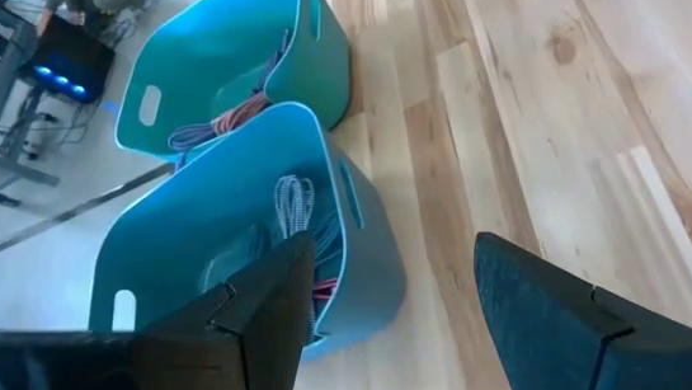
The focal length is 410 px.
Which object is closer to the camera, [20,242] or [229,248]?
[229,248]

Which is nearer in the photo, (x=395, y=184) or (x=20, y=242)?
(x=395, y=184)

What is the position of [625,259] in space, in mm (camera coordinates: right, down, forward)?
(185, 43, 265)

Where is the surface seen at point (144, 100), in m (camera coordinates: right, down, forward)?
(-0.260, -0.121, 0.535)

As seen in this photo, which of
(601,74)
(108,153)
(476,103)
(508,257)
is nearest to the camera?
(508,257)

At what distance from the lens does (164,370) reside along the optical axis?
3.9 cm

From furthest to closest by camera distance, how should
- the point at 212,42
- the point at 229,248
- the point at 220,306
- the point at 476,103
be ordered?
the point at 212,42
the point at 229,248
the point at 476,103
the point at 220,306

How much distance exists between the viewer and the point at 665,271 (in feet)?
0.823

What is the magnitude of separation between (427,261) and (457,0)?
28.5 centimetres

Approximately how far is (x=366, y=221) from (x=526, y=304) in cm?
23.0

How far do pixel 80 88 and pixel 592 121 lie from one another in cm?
362.1

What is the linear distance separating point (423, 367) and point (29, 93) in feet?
12.743

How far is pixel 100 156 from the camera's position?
2772 millimetres

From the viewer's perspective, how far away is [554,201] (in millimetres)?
304

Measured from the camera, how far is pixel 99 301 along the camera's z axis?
388mm

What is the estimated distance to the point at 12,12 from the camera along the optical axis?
10.187ft

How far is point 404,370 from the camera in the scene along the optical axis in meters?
0.320

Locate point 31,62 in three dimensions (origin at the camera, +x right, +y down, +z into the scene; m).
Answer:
(-2.199, -0.924, 2.904)

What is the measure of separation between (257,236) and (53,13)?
3.575 metres

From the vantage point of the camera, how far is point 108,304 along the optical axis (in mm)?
392

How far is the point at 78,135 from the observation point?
314.2 centimetres

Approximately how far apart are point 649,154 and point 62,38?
3780 mm

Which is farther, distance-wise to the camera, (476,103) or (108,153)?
(108,153)
